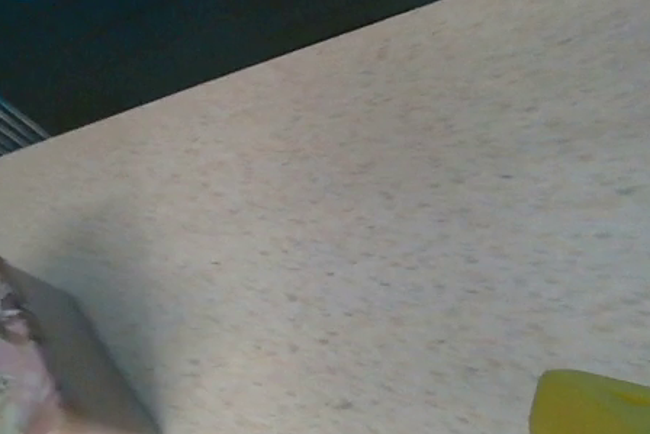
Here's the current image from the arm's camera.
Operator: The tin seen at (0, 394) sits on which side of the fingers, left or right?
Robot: left
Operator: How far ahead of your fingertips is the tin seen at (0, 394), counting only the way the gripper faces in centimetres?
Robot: 16.9
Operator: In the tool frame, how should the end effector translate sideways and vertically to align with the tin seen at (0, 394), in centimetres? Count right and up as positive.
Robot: (-14.4, -17.6)
